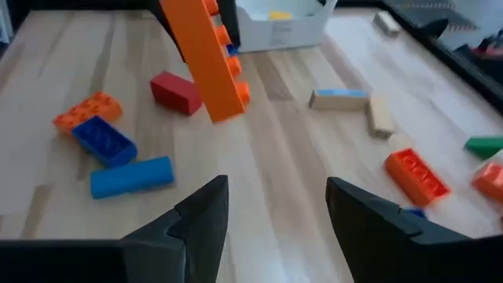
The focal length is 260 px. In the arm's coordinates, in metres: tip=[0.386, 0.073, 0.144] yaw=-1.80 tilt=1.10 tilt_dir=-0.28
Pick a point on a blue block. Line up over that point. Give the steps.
Blue block: pixel (130, 178)
Spot straight below the gripper: (253, 279)
Gap right in the image ≈ -0.124 m
Gap up in the image ≈ 0.082 m
Image right, in the arm's axes = (cos(yaw), sin(yaw)) = (cos(-1.80), sin(-1.80)) = (-0.227, -0.974)
Image up, in the arm's axes = (-sin(yaw), cos(yaw)) = (0.974, -0.227)
Move = gap right · image right + gap up · image up = -0.124 · (-0.227, -0.974) + 0.082 · (0.974, -0.227) = (0.108, 0.102) m
Goal = tip + move = (0.386, 0.073) + (0.108, 0.102) = (0.494, 0.175) m
Distance to move = √(0.108² + 0.102²) = 0.149 m
Lined up to begin with (within 0.02 m)? 0.149 ≥ 0.02, so no
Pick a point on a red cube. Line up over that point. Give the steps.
Red cube: pixel (175, 91)
Spot straight below the gripper: (253, 279)
Gap right in the image ≈ -0.100 m
Gap up in the image ≈ 0.195 m
Image right, in the arm's axes = (cos(yaw), sin(yaw)) = (cos(-1.80), sin(-1.80)) = (-0.227, -0.974)
Image up, in the arm's axes = (-sin(yaw), cos(yaw)) = (0.974, -0.227)
Move = gap right · image right + gap up · image up = -0.100 · (-0.227, -0.974) + 0.195 · (0.974, -0.227) = (0.213, 0.053) m
Goal = tip + move = (0.386, 0.073) + (0.213, 0.053) = (0.599, 0.126) m
Distance to move = √(0.213² + 0.053²) = 0.219 m
Lined up to begin with (within 0.02 m)? 0.219 ≥ 0.02, so no
